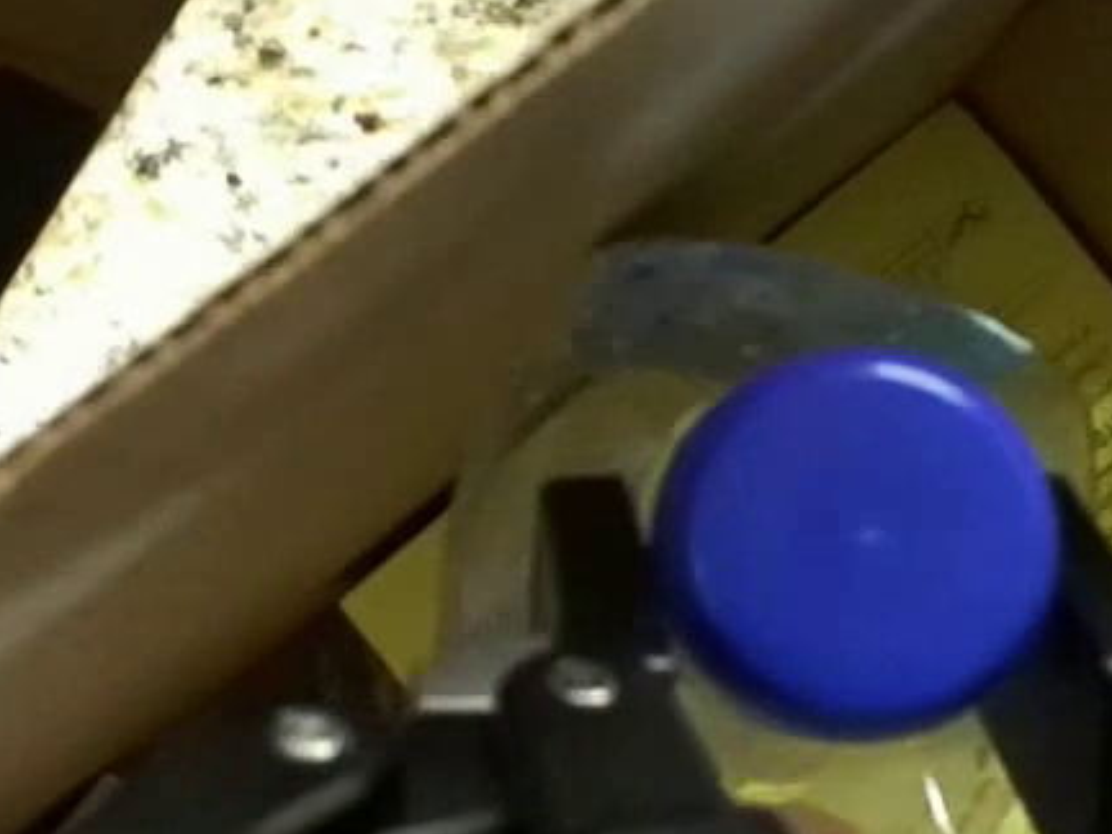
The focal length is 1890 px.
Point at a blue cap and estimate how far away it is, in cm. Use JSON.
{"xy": [850, 513], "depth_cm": 14.7}
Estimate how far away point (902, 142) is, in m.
0.322
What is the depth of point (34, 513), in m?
0.125
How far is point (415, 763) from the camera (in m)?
0.124
